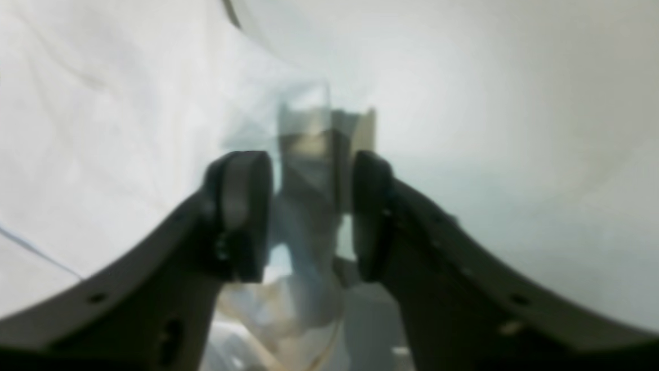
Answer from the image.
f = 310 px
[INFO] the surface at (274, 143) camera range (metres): 0.115
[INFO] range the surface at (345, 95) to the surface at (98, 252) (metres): 0.134
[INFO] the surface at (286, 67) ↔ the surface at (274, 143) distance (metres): 0.028
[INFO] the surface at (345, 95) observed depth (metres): 0.111
